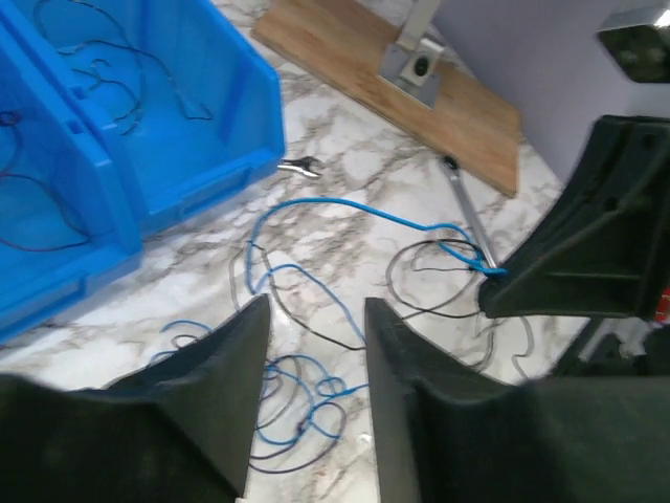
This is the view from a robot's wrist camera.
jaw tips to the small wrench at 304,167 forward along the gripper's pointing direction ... 28.9 centimetres
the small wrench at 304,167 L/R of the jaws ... Left
